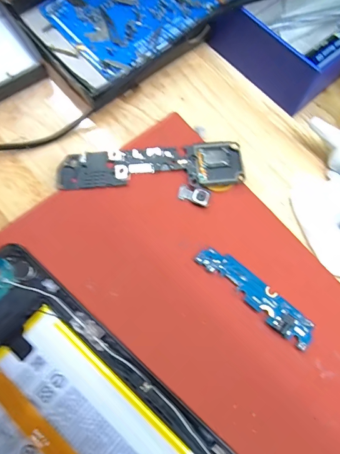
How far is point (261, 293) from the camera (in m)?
0.19
